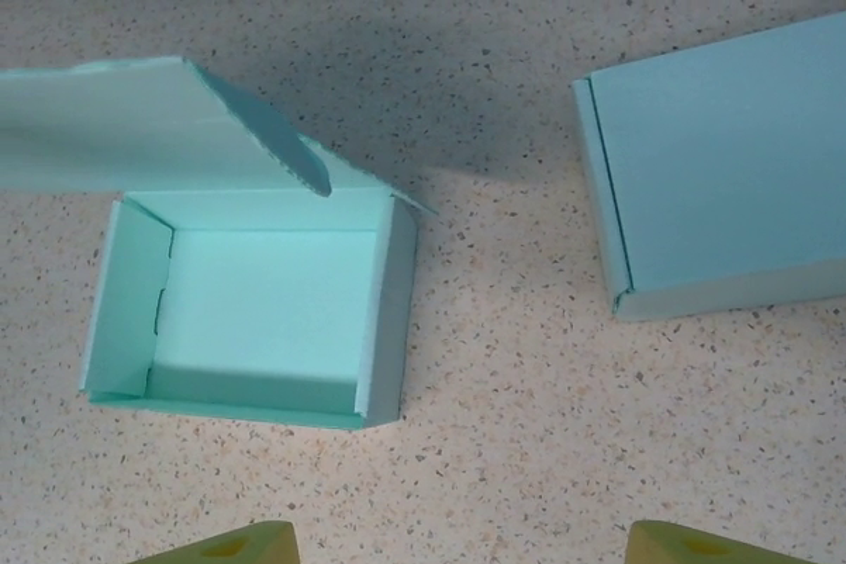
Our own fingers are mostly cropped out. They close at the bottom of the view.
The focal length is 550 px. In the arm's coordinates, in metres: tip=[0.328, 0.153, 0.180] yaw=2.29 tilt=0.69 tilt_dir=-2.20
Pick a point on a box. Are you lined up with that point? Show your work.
Box: at (261, 317)
Where the gripper would land if it went straight down: (526, 491)
Offset right in the image ≈ -0.139 m
Offset up in the image ≈ 0.092 m
Image right, in the arm's axes = (cos(yaw), sin(yaw)) = (cos(2.29), sin(2.29)) = (-0.659, 0.752)
Image up, in the arm's axes = (-sin(yaw), cos(yaw)) = (-0.752, -0.659)
Move = offset right × image right + offset up × image up = -0.139 × (-0.659, 0.752) + 0.092 × (-0.752, -0.659) = (0.022, -0.165) m
Goal = tip + move = (0.328, 0.153) + (0.022, -0.165) = (0.350, -0.012) m
Length of the move = √(0.022² + (-0.165)²) = 0.166 m
Lined up (within 0.02 m)? 0.166 ≥ 0.02, so no
